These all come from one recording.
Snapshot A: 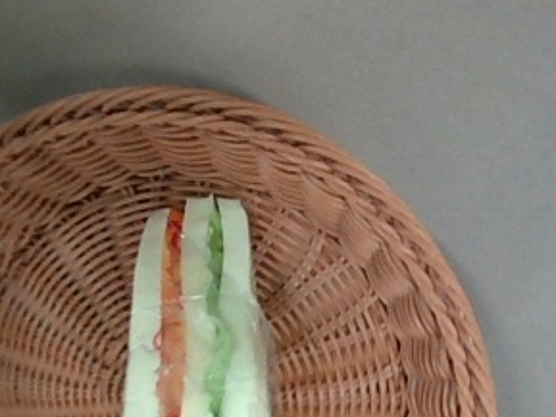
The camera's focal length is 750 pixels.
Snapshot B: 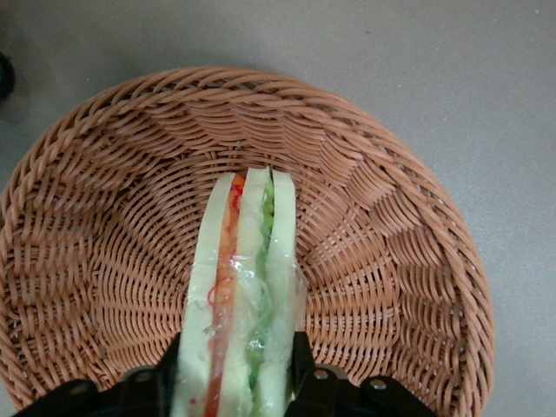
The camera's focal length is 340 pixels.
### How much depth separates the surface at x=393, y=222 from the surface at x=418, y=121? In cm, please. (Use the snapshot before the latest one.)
5 cm, approximately.

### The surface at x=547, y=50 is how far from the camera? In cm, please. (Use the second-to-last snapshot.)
33 cm, roughly.

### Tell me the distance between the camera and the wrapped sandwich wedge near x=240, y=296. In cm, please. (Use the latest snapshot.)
Depth: 14 cm.

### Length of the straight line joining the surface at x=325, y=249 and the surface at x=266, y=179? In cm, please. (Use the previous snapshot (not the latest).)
My estimate is 4 cm.

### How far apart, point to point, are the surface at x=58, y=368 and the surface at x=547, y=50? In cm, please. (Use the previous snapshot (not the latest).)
It's about 28 cm.

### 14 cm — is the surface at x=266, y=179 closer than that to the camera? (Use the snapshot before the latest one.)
No.

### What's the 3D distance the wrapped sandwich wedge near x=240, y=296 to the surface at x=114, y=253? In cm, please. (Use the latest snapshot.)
Just about 13 cm.

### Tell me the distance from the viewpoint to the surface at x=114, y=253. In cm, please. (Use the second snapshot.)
The depth is 23 cm.

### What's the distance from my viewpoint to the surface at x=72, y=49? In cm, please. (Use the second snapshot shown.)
I'd estimate 22 cm.

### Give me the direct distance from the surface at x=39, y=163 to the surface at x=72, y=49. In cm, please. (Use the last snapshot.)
The distance is about 9 cm.

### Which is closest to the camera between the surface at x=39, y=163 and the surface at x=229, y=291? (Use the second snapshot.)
Looks like the surface at x=229, y=291.

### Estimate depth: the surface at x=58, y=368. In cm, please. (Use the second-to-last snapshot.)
Roughly 37 cm from the viewpoint.

